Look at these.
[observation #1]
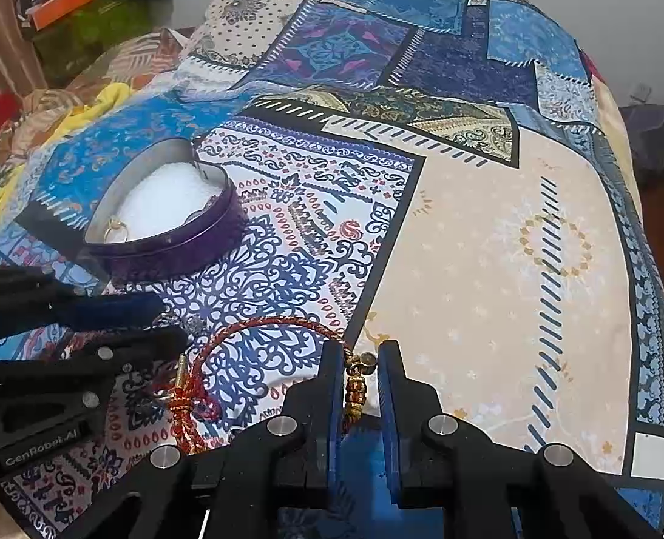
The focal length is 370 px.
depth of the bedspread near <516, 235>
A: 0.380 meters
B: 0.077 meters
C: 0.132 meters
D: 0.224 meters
D: 0.224 meters
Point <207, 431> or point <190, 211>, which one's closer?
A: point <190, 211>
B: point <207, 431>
B: point <207, 431>
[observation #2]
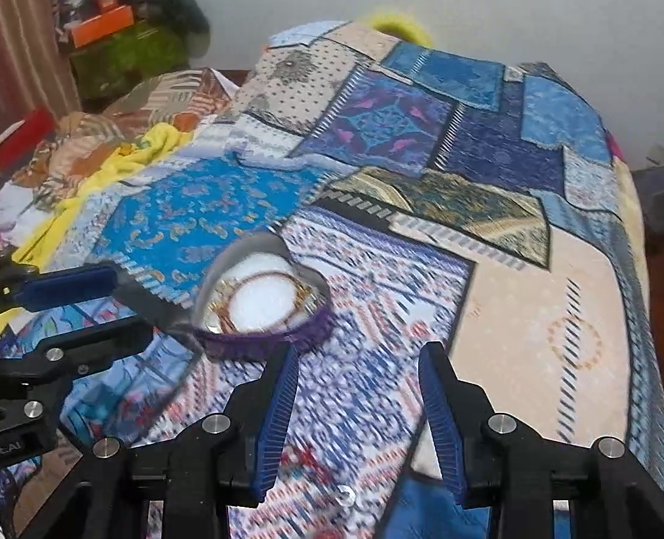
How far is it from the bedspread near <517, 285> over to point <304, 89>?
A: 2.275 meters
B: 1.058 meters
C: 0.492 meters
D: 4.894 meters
C: 0.492 meters
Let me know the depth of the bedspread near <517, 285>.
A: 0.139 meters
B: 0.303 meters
B: 0.303 meters
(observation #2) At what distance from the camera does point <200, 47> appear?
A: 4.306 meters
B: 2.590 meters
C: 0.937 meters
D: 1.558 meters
D: 1.558 meters
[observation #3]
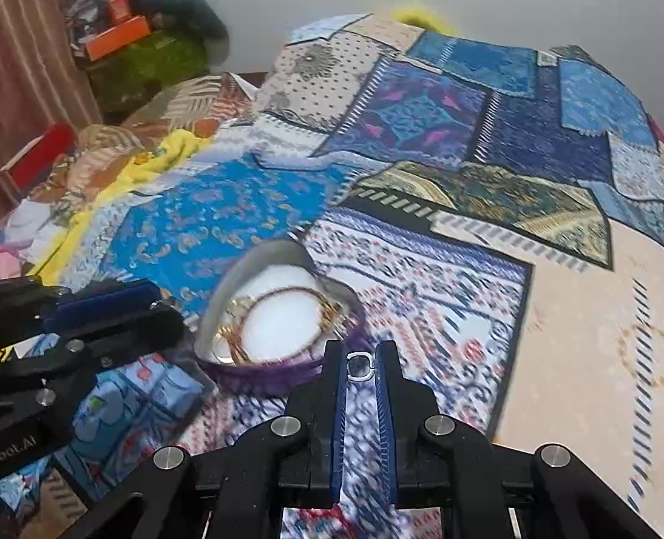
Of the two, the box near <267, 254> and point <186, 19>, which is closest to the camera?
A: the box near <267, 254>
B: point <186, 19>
A: the box near <267, 254>
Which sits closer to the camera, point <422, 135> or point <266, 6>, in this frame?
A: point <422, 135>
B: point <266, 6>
A: point <422, 135>
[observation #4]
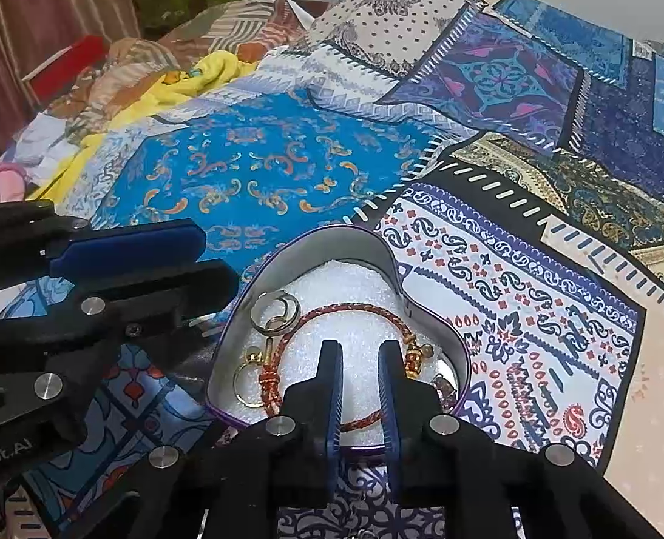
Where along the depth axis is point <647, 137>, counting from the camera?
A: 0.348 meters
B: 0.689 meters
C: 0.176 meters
A: 0.348 meters
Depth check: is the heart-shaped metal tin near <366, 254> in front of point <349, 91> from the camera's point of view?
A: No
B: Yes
B: Yes
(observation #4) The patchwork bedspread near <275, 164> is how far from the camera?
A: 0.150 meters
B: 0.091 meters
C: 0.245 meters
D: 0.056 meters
C: 0.245 meters
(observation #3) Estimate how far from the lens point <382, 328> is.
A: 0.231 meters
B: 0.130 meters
A: 0.231 meters
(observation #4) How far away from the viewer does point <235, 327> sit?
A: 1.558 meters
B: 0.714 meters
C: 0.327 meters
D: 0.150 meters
D: 0.150 meters
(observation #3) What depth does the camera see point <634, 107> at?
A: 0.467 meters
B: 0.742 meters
A: 0.467 meters
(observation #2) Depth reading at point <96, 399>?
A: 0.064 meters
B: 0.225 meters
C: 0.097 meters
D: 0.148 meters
B: 0.225 meters
